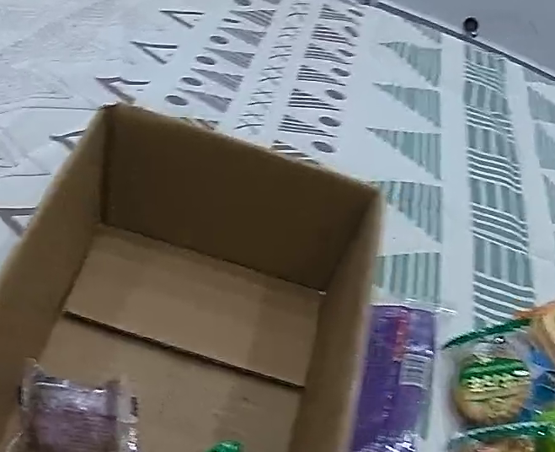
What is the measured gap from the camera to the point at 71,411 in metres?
0.268

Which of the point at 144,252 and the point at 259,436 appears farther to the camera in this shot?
the point at 144,252

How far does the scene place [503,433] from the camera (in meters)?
0.338

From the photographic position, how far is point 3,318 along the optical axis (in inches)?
9.65

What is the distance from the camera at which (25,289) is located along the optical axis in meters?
0.265

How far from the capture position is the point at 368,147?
519 mm

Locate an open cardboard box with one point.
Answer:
(350, 296)

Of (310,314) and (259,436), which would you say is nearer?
(259,436)

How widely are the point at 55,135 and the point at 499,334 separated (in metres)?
0.333

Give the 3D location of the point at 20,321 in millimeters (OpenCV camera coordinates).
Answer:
(-117, 42, 268)

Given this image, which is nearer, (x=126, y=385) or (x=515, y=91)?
(x=126, y=385)

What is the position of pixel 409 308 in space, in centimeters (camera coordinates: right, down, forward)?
(8.1, 4.8, 37.2)

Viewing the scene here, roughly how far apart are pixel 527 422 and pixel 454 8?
60.44 inches

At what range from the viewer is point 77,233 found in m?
0.322

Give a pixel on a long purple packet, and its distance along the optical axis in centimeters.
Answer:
(388, 389), 33.3 centimeters

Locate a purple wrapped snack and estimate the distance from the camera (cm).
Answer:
(77, 414), 26.8 cm

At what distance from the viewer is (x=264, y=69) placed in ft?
1.877

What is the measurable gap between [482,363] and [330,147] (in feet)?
0.717

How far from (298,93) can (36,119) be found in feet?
0.755

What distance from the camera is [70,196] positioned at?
29.4cm
